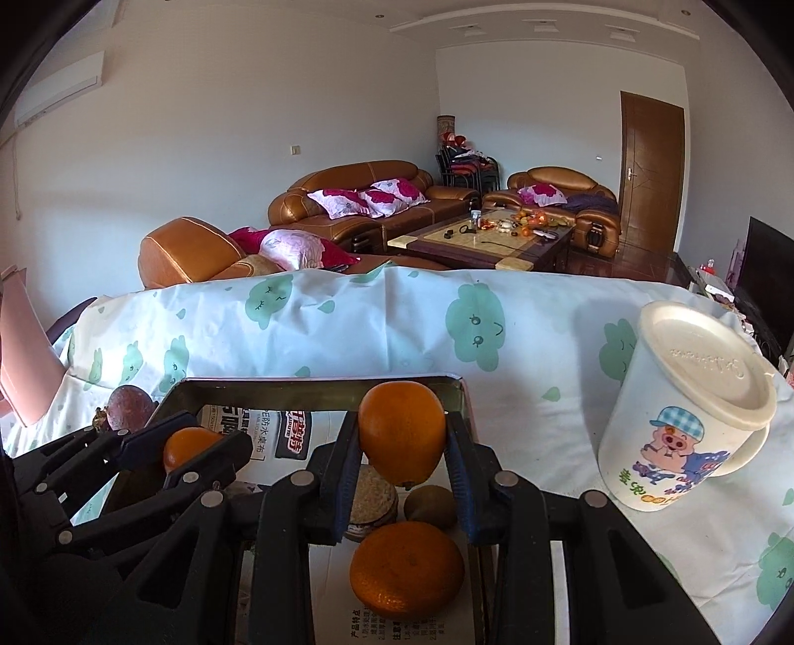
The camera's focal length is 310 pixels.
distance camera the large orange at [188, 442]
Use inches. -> 4.7 inches.
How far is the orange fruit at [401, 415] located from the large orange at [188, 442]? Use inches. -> 4.3 inches.
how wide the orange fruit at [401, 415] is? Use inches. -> 1.2 inches.
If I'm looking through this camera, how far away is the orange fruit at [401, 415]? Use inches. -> 4.1 inches.
